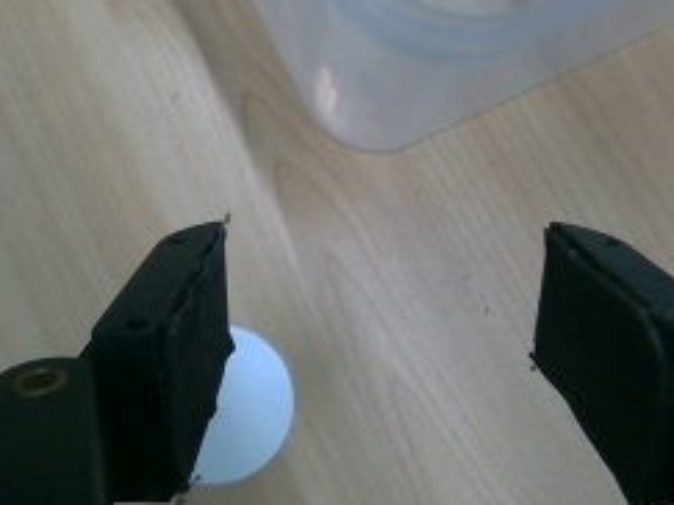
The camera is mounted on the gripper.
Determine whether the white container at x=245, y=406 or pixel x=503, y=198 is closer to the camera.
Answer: the white container at x=245, y=406
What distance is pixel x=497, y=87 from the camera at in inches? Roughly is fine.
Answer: 9 inches
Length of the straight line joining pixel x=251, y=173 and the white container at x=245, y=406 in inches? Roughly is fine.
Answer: 4 inches
